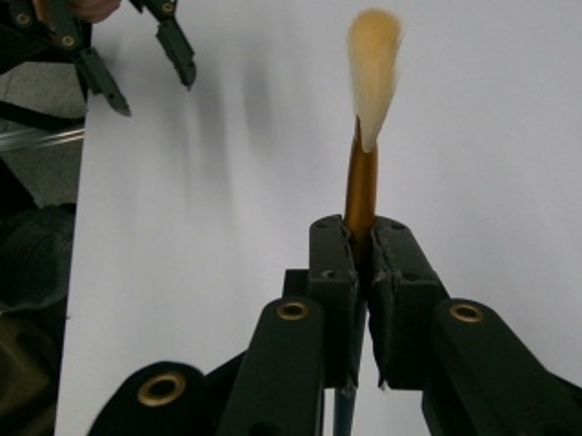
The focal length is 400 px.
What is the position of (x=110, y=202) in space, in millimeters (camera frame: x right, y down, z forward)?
(-142, -12, 320)

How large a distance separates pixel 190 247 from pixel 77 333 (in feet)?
0.298

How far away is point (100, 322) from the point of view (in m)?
0.271

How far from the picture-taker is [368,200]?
101 millimetres

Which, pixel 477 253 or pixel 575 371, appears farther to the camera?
pixel 477 253

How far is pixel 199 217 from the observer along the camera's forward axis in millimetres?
299

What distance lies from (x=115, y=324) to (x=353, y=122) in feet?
0.756

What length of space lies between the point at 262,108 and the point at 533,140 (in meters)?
0.219

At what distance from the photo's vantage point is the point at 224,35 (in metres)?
0.401

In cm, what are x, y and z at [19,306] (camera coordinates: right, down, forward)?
(-24.0, 7.8, 36.3)

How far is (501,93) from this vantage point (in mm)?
313

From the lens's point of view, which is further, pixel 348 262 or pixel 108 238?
pixel 108 238

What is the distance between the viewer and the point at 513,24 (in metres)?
0.350

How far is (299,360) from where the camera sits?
0.197 ft

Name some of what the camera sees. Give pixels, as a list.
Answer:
- pale bristle tuft (375,77)

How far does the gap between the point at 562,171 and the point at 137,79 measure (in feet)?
1.233

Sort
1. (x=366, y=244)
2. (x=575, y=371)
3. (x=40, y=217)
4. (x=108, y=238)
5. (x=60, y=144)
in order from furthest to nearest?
(x=60, y=144)
(x=40, y=217)
(x=108, y=238)
(x=575, y=371)
(x=366, y=244)

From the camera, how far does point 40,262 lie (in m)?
0.378
